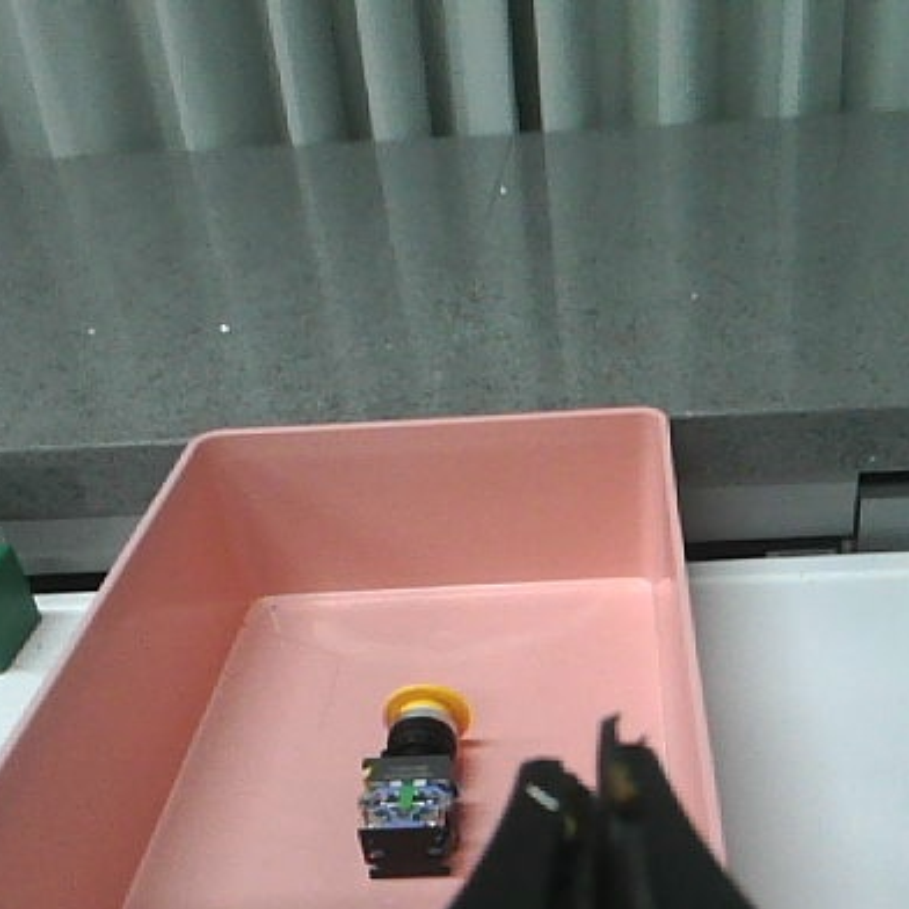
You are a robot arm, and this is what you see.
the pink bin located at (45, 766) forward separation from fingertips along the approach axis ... 0.253 meters.
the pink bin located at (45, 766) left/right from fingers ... Left by 0.191 meters.
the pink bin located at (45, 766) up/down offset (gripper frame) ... Down by 0.151 meters.
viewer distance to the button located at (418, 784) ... 0.460 meters.
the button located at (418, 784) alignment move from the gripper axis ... Left by 0.066 meters, down by 0.186 meters.
